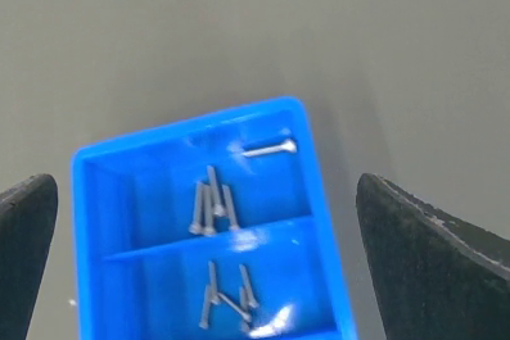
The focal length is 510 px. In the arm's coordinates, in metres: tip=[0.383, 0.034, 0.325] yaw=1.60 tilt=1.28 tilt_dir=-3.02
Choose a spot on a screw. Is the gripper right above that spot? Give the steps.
Screw: at (285, 144)
Where the gripper would land: (313, 274)
Gap right in the picture: about -0.016 m
Gap up in the picture: about 0.112 m
Picture right, in the arm's axes = (cos(yaw), sin(yaw)) = (cos(1.60), sin(1.60)) = (-0.029, 1.000)
Picture up, in the arm's axes = (-sin(yaw), cos(yaw)) = (-1.000, -0.029)
Move = gap right * picture right + gap up * picture up = -0.016 * (-0.029, 1.000) + 0.112 * (-1.000, -0.029) = (-0.112, -0.019) m
Target = tip + move = (0.383, 0.034) + (-0.112, -0.019) = (0.271, 0.015) m
Distance to move = sqrt((-0.112)^2 + (-0.019)^2) = 0.114 m
Lined up (within 0.02 m)? 0.114 >= 0.02, so no
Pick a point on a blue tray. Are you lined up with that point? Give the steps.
Blue tray: at (129, 285)
Where the gripper would land: (313, 274)
Gap right in the picture: about -0.162 m
Gap up in the picture: about -0.007 m
Picture right, in the arm's axes = (cos(yaw), sin(yaw)) = (cos(1.60), sin(1.60)) = (-0.029, 1.000)
Picture up, in the arm's axes = (-sin(yaw), cos(yaw)) = (-1.000, -0.029)
Move = gap right * picture right + gap up * picture up = -0.162 * (-0.029, 1.000) + (-0.007) * (-1.000, -0.029) = (0.012, -0.162) m
Target = tip + move = (0.383, 0.034) + (0.012, -0.162) = (0.395, -0.128) m
Distance to move = sqrt(0.012^2 + (-0.162)^2) = 0.162 m
Lined up (within 0.02 m)? 0.162 >= 0.02, so no
